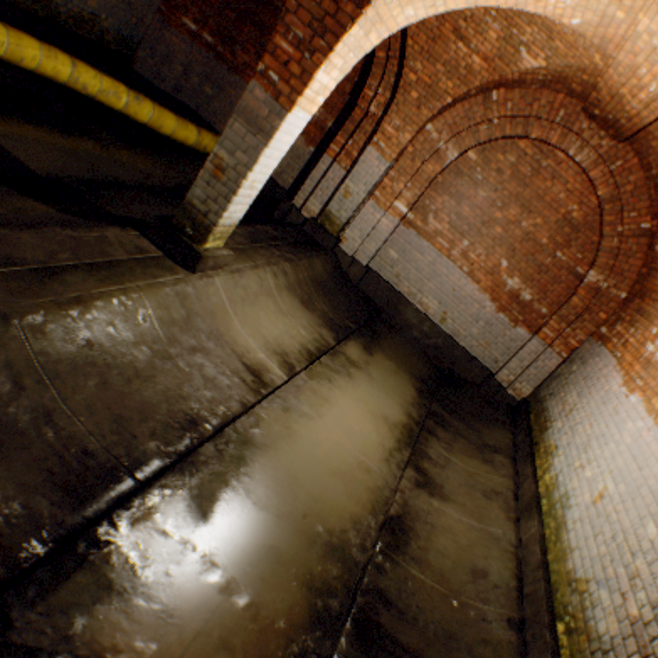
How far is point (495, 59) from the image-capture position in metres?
7.80

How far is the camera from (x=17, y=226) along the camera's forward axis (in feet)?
15.0

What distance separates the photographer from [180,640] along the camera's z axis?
9.78 ft

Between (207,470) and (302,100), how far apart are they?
3.35m

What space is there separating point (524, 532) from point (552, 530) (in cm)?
36

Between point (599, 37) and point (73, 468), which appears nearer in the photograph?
point (73, 468)

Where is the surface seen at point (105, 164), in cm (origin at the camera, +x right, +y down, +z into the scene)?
(-299, -220, 786)

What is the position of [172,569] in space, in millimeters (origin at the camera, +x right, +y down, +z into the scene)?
(-953, 1497, 3318)

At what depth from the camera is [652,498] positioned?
4.15 m

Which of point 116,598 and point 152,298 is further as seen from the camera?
point 152,298

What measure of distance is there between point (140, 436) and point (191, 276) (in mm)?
2111

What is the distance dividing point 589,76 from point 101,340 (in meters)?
6.76

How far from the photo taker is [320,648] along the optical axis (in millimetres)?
3458

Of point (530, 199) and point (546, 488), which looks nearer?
point (546, 488)

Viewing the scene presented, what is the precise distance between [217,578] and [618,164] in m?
8.41

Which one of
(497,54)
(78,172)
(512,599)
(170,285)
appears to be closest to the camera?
(512,599)

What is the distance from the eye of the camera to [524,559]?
504cm

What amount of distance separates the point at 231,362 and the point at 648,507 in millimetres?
3956

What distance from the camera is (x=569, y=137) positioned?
867cm

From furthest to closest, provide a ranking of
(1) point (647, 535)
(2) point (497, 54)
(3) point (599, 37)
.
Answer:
(2) point (497, 54)
(3) point (599, 37)
(1) point (647, 535)

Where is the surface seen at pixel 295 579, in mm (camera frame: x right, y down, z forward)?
(-234, 1834, 3819)

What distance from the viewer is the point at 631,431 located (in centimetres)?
527

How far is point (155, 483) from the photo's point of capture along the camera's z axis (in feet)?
12.5
